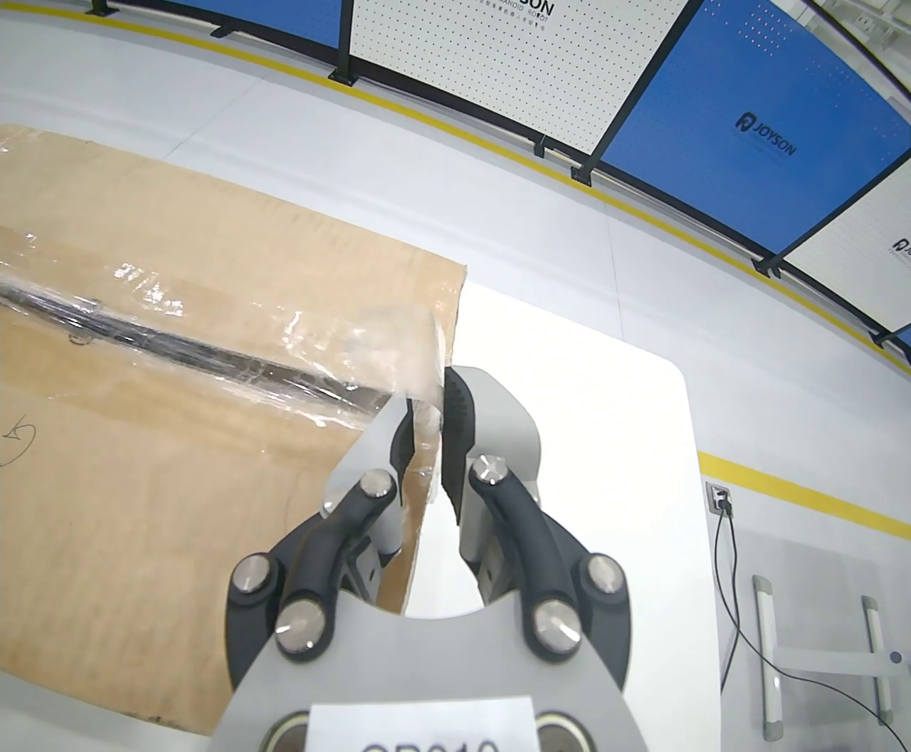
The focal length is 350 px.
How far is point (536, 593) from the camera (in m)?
0.060
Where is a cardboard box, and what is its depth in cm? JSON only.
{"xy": [140, 476], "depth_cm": 12.0}
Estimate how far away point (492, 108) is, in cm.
185.7
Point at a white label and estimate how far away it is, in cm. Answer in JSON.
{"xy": [466, 724], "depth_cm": 4.7}
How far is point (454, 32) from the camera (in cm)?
159.0
